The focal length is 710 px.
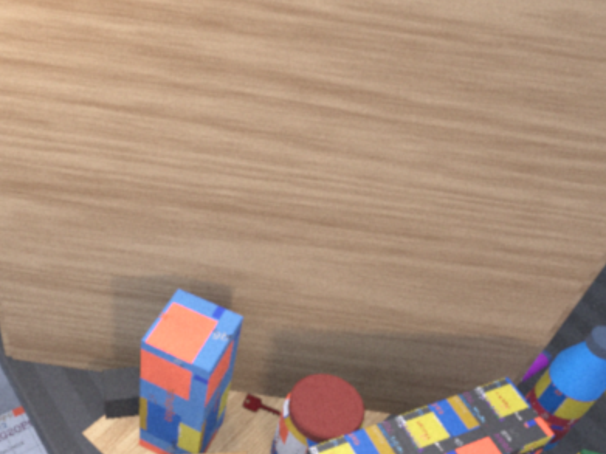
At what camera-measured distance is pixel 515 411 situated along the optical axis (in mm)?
609

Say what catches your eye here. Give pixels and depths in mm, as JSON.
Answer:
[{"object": "cube", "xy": [121, 392], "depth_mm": 695}, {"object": "box", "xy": [186, 375], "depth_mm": 584}, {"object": "jar", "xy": [313, 420], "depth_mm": 635}]

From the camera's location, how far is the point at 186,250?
2.028ft

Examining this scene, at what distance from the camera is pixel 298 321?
0.681m

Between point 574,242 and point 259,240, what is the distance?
25.0 centimetres

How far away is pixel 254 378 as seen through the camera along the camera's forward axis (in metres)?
0.749

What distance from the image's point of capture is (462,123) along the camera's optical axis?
52.6cm

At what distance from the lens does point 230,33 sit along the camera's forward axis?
0.478 metres

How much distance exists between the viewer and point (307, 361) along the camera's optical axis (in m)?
0.725

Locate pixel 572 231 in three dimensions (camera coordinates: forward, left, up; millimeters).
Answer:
(596, -208, -5)

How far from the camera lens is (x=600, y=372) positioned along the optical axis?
705mm

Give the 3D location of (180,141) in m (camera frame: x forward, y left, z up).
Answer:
(0.538, 0.094, 0.065)

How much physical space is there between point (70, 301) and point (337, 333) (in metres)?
0.261
